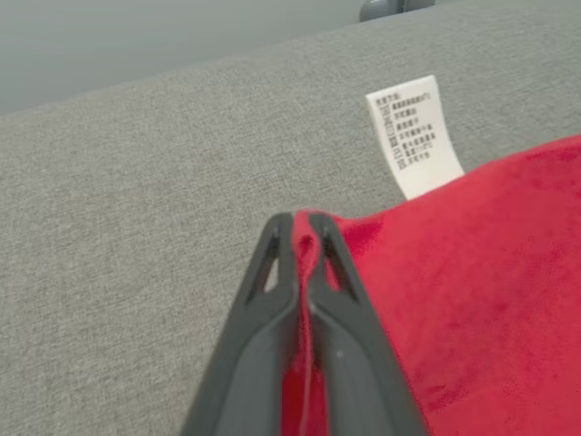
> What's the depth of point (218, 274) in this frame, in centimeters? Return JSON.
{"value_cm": 18.4}
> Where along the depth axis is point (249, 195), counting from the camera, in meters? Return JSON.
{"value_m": 0.211}
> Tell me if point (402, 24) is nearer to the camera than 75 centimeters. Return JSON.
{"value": true}
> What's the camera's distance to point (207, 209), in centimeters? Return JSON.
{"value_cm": 20.8}
